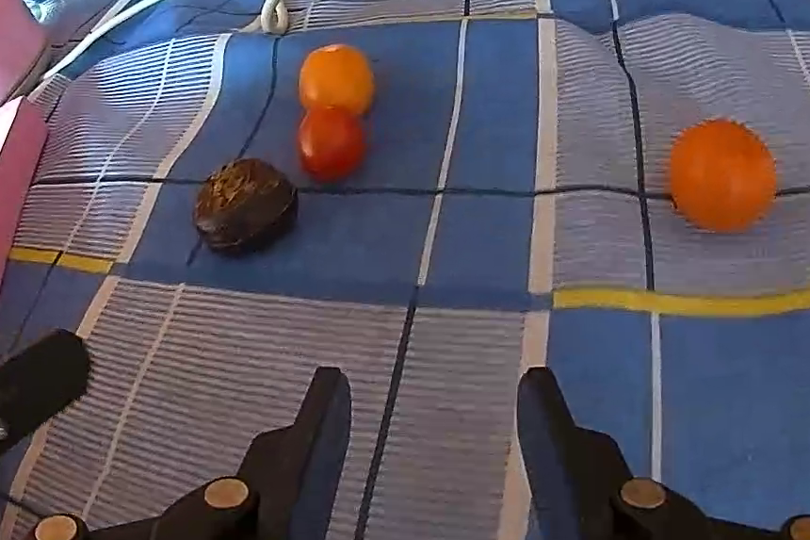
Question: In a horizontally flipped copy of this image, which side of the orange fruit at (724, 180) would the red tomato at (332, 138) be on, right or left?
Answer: Right

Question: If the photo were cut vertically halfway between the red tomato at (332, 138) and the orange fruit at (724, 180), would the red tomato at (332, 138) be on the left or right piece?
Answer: Left

